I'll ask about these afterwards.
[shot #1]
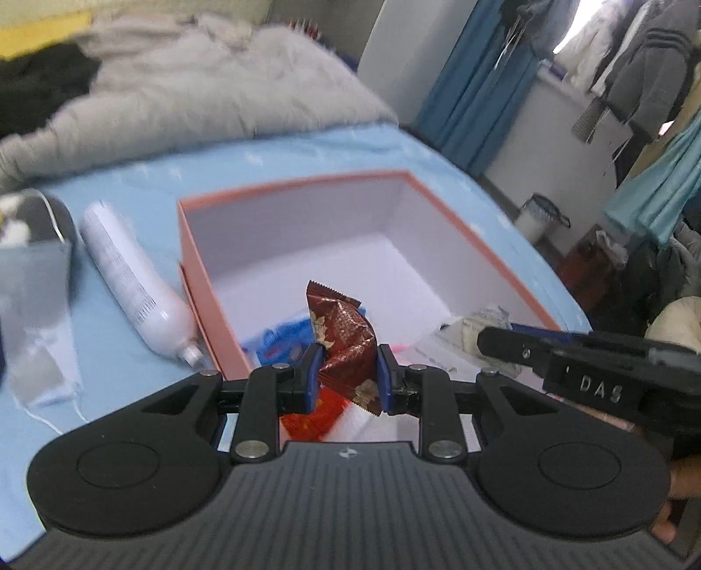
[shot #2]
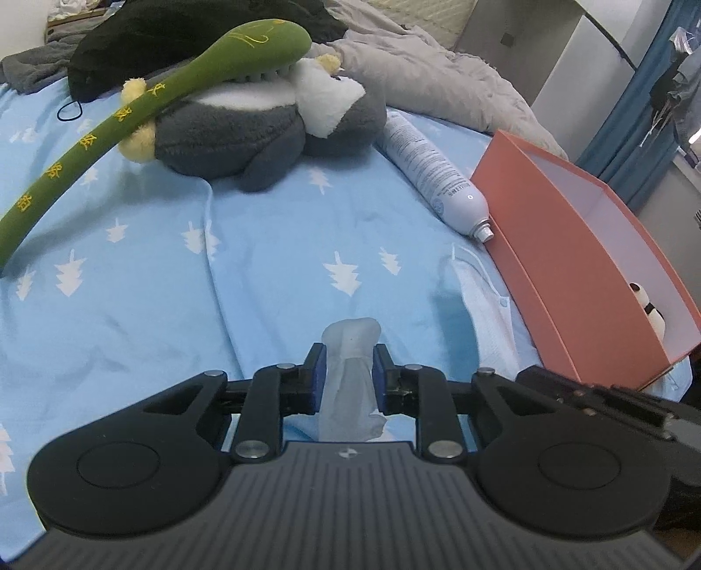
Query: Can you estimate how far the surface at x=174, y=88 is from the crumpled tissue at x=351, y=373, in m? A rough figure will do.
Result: 0.27 meters
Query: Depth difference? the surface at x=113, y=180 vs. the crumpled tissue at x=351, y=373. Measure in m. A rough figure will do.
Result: 0.12 meters
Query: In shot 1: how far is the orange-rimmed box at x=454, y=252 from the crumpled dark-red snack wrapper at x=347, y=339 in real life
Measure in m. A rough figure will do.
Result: 0.30 meters
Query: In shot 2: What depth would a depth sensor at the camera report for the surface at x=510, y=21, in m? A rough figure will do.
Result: 1.44 meters
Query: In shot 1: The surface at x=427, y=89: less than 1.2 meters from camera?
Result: no
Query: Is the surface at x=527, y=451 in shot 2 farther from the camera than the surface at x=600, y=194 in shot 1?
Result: no
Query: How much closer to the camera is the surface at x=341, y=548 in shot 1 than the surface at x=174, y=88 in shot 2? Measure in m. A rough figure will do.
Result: 0.19 meters
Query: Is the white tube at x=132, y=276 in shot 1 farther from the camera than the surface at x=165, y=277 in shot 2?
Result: yes
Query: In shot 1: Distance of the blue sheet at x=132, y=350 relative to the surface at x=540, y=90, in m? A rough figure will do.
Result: 2.32 meters
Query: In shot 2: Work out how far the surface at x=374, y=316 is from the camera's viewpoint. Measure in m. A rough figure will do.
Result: 0.26 meters
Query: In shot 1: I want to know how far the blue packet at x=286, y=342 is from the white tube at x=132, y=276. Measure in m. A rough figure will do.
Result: 0.17 meters
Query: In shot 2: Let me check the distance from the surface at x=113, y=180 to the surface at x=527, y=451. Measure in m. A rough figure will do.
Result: 0.37 meters
